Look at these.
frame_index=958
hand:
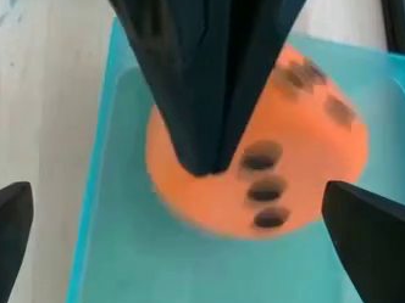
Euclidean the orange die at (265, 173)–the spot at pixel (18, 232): 11 centimetres
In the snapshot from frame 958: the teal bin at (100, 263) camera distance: 23 centimetres
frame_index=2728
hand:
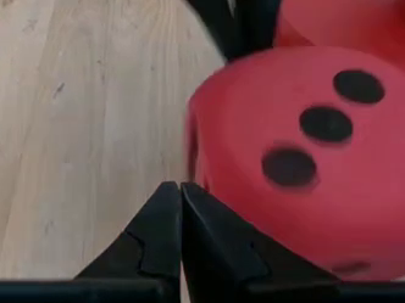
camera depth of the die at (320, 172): 12 centimetres
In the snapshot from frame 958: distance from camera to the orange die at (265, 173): 17 centimetres
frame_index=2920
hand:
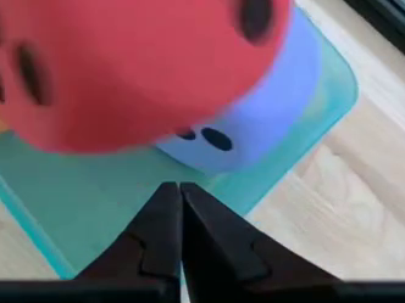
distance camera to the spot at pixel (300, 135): 30 centimetres
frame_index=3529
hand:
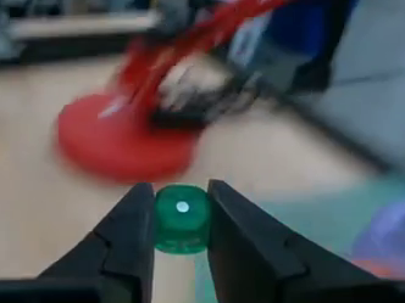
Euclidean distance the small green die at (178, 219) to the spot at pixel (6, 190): 28 centimetres
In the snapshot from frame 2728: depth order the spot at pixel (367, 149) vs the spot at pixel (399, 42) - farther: the spot at pixel (399, 42)
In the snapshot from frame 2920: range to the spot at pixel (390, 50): 37 centimetres
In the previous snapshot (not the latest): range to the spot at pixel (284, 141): 29 centimetres
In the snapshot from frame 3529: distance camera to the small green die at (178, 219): 10 centimetres
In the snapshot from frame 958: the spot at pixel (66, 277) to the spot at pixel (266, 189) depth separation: 5 centimetres
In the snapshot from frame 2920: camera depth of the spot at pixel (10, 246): 20 centimetres
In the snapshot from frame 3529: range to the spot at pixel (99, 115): 39 centimetres
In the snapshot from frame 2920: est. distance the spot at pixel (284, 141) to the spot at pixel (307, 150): 2 centimetres
